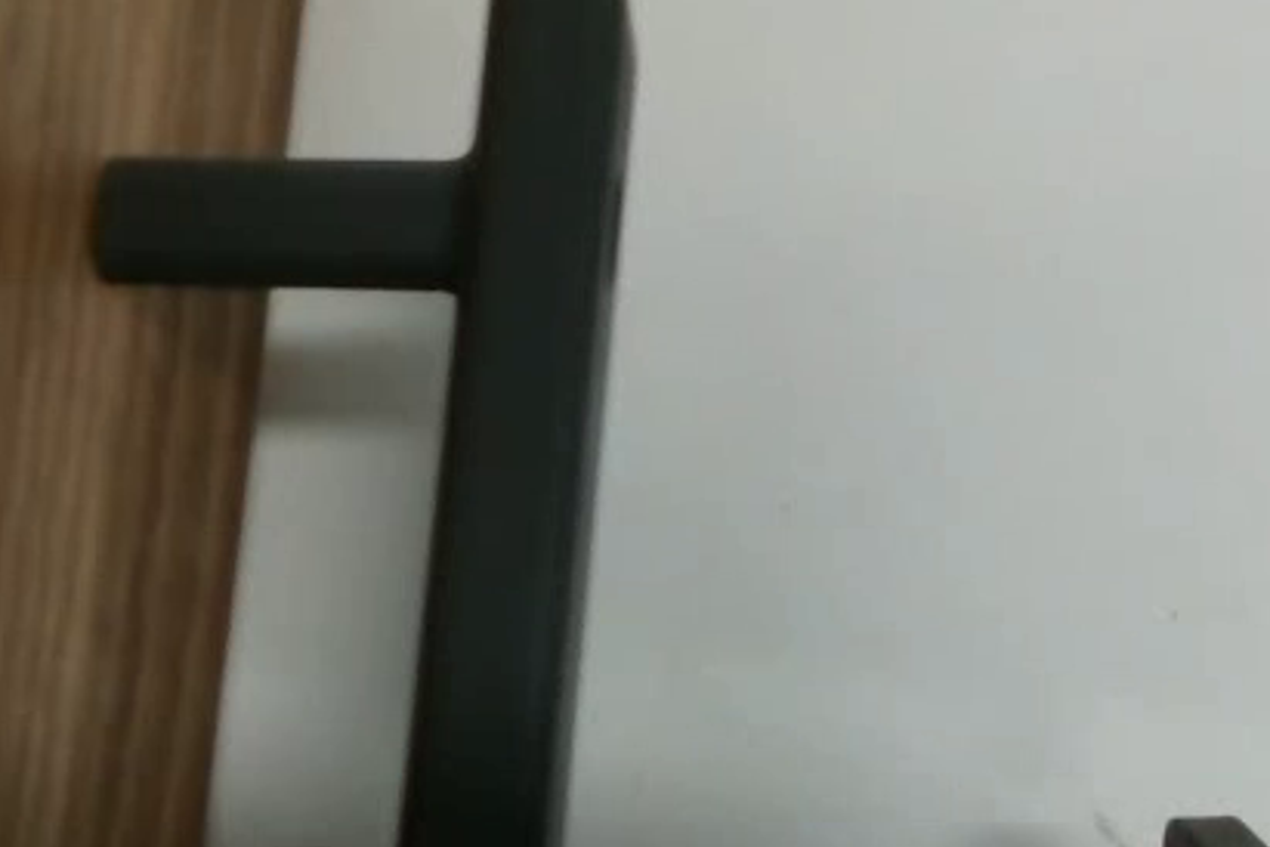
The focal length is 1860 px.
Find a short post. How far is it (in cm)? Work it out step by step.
Pixel: (273, 221)
Endpoints: (91, 222), (452, 227)
Span in the image = sqrt((452 - 91)^2 + (227 - 222)^2) = 361 px
True span: about 3.8 cm
Depth = focal length * true span / span in the image = 1860 * 3.8 / 361 = 19.6 cm
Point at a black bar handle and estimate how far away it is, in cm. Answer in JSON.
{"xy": [499, 551], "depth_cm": 17.3}
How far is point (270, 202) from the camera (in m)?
0.18
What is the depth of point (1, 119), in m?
0.17
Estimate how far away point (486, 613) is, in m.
0.17
